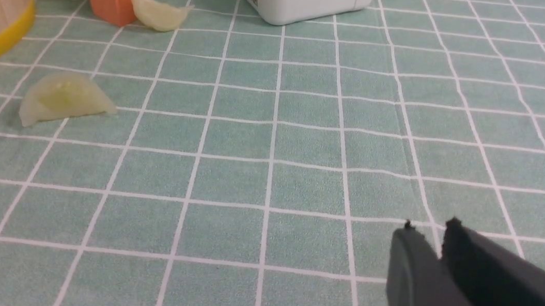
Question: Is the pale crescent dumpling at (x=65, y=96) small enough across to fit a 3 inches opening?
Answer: yes

